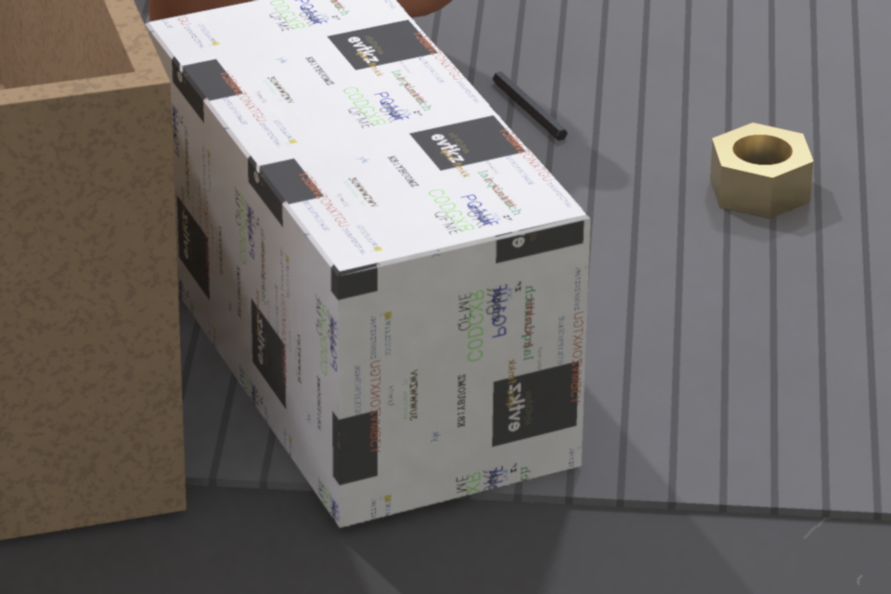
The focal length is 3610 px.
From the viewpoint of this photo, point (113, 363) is 33.5 inches away.
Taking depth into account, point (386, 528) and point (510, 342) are 2.2 inches apart.
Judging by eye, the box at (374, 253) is 33.1 inches from the camera.
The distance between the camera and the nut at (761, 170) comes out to 39.0 inches.
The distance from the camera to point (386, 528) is 34.6 inches.
